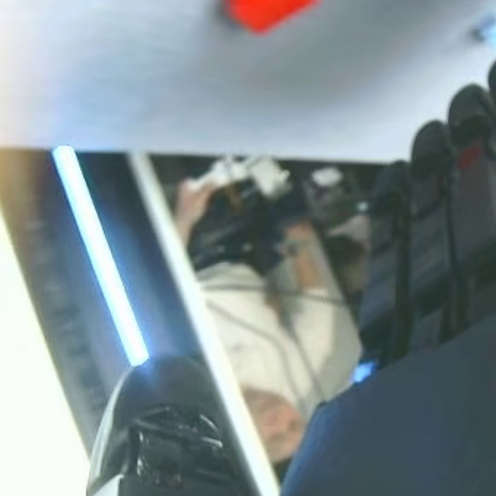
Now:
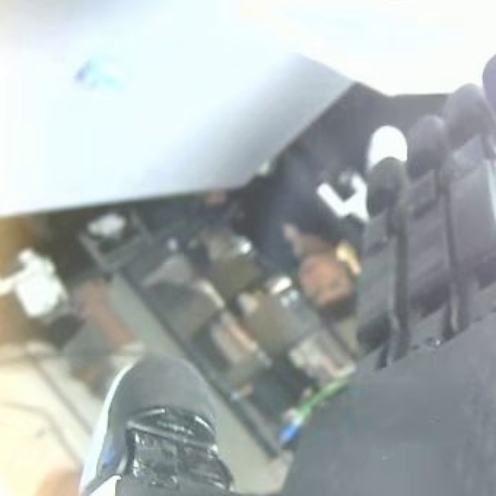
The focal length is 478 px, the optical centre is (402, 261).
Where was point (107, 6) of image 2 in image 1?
out of view
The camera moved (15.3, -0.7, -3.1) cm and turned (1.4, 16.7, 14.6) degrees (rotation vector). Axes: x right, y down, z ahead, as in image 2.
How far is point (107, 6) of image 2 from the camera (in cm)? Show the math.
In image 1: out of view, so can't triangulate
Depth by eye ≈ 31.5 cm
